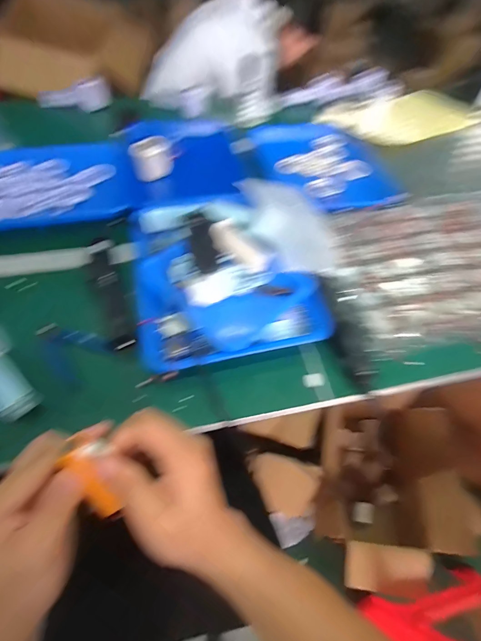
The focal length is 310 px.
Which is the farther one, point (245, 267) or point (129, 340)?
point (245, 267)

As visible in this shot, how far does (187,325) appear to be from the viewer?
0.441 meters

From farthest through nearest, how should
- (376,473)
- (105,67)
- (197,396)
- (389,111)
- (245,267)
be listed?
(105,67)
(376,473)
(389,111)
(245,267)
(197,396)

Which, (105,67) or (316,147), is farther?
(105,67)

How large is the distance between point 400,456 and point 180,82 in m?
1.458

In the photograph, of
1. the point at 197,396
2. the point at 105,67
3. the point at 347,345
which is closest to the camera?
the point at 197,396

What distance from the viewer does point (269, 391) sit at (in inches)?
16.84

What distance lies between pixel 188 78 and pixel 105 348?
1.074 metres

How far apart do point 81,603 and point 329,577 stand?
0.771 meters

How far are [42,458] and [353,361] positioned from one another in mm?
369

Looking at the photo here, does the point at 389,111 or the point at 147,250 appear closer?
the point at 147,250

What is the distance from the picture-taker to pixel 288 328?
44.1 cm

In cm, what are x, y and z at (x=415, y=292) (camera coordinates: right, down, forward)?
(26.8, -4.2, 47.4)

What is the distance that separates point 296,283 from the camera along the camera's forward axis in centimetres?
46.4

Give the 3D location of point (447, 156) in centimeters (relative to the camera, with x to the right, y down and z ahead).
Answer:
(59.0, -46.8, 88.4)

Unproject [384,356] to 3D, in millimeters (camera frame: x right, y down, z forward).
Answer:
(203, 50, 436)

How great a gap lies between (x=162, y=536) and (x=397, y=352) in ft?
1.207

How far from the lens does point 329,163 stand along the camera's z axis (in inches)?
27.97

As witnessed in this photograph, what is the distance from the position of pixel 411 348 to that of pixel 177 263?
37.3 centimetres

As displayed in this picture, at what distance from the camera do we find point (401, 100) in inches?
35.01

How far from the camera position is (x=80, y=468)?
227mm

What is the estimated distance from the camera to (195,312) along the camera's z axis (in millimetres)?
453

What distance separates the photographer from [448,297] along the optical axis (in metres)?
0.473
